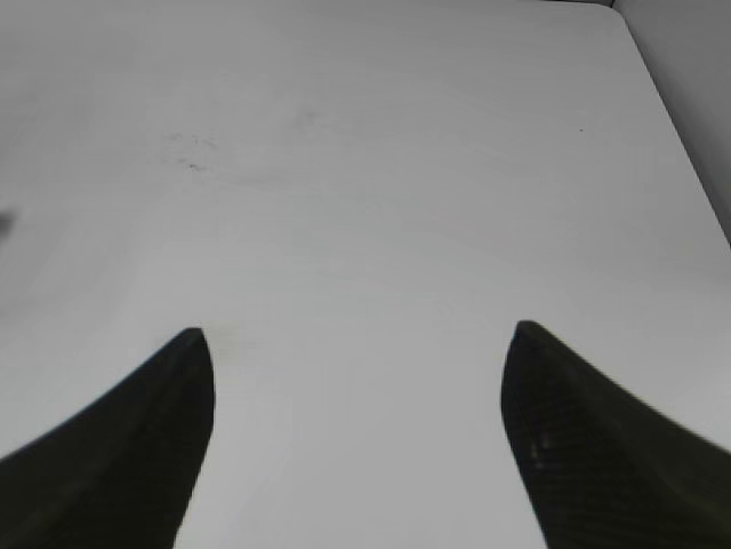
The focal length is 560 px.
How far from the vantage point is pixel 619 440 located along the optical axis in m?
0.077

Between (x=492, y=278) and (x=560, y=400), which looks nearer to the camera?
(x=560, y=400)

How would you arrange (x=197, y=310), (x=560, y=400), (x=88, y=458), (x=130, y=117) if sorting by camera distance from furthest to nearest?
1. (x=130, y=117)
2. (x=197, y=310)
3. (x=560, y=400)
4. (x=88, y=458)

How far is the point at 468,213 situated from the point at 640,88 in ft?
0.755

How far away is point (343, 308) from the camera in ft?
1.191

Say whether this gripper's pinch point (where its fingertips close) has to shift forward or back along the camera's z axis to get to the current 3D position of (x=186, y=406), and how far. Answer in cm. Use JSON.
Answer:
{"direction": "back", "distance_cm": 1.9}

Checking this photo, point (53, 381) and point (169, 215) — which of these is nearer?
point (53, 381)

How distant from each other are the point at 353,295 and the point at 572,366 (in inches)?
10.79

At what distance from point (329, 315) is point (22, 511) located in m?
0.299

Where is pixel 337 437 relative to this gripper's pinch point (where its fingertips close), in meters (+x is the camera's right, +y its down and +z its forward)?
(-0.016, 0.077, 0.192)

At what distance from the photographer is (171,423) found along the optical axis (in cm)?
9.6

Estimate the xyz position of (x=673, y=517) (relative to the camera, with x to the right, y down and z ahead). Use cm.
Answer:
(3.4, 2.9, 6.3)

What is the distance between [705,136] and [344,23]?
1.128ft

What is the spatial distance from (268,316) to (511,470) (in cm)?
16.9

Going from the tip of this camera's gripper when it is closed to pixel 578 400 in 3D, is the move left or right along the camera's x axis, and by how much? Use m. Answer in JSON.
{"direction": "right", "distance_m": 0.034}

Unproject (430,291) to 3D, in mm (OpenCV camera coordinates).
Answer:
(41, 25, 373)

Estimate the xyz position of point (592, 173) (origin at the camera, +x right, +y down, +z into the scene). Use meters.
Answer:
(0.177, -0.064, 0.445)

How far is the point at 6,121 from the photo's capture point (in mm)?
458

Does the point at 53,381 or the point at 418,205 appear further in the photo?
the point at 418,205

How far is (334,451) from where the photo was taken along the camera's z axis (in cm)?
30.8

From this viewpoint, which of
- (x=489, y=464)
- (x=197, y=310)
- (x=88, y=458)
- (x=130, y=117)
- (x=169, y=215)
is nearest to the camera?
(x=88, y=458)

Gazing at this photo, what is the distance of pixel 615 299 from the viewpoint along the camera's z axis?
1.230ft

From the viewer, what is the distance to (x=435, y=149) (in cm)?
45.7

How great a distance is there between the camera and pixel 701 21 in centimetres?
47.5

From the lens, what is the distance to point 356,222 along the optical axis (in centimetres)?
40.7

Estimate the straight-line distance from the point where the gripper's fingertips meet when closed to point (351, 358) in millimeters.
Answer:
224

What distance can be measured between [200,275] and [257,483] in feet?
0.465
